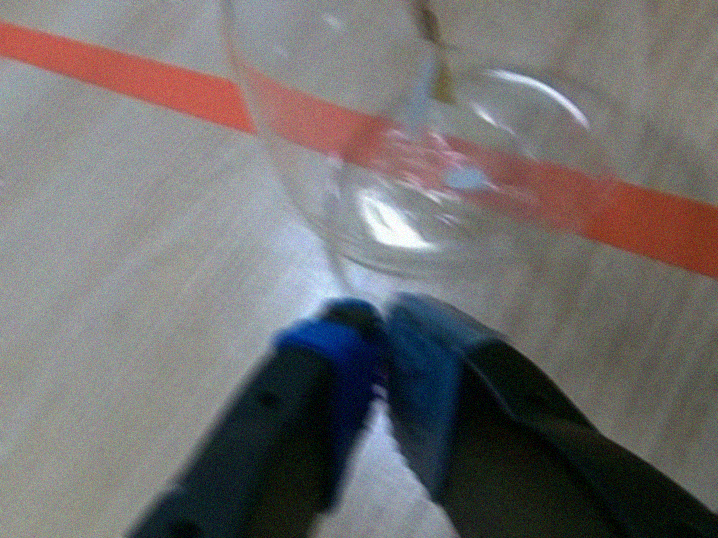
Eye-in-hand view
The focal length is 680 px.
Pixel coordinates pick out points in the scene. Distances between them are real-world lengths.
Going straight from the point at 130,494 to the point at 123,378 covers 36 mm.
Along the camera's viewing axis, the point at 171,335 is 199 mm out.
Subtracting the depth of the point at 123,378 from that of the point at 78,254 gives 36 mm.
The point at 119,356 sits 201 mm from the camera.
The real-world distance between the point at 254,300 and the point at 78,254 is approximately 76 mm.
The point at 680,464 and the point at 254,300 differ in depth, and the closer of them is the point at 680,464.
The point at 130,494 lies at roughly 173 mm from the camera.
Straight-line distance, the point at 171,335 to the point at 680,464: 137 mm.
